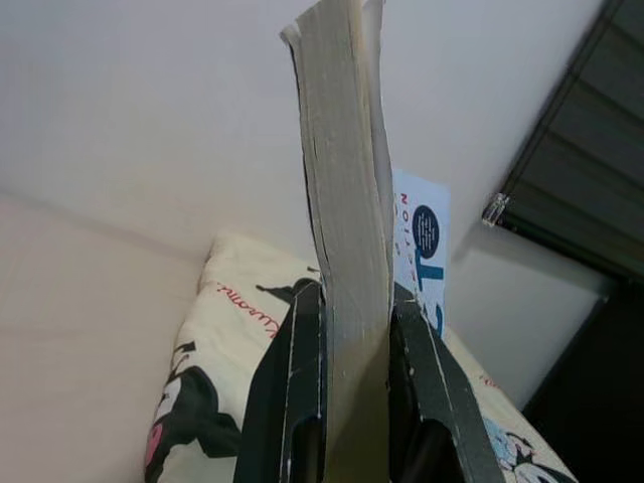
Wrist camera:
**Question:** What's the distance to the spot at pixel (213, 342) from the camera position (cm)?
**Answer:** About 52.9 cm from the camera.

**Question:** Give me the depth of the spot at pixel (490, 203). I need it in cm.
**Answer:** About 100.0 cm.

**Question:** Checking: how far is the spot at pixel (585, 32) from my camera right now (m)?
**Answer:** Somewhere near 0.901 m.

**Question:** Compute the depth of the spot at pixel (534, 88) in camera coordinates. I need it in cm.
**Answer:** Around 92.4 cm.

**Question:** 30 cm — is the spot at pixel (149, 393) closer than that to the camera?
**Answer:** No

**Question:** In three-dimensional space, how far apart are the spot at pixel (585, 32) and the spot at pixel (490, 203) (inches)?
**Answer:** Roughly 16.6 in in a straight line.

